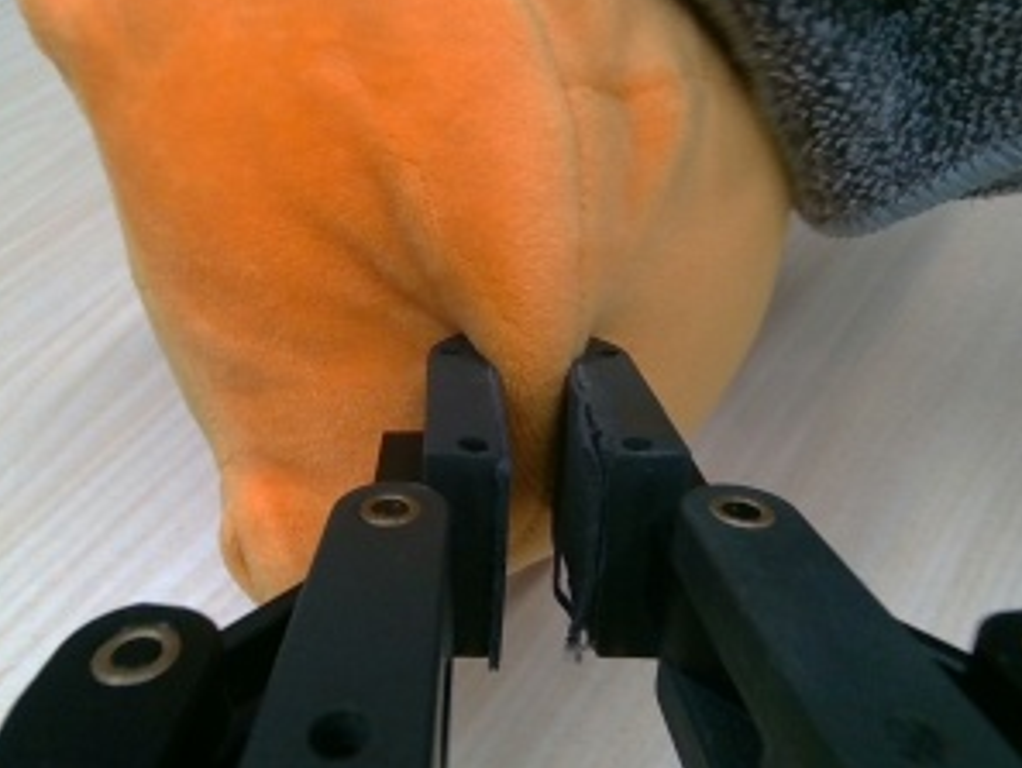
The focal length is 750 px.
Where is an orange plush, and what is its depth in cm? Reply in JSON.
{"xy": [435, 142], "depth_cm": 10.2}
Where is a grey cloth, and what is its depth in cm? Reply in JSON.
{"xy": [972, 74], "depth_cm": 11.3}
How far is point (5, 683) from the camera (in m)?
0.165
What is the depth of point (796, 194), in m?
0.135
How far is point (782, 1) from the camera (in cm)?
11.2
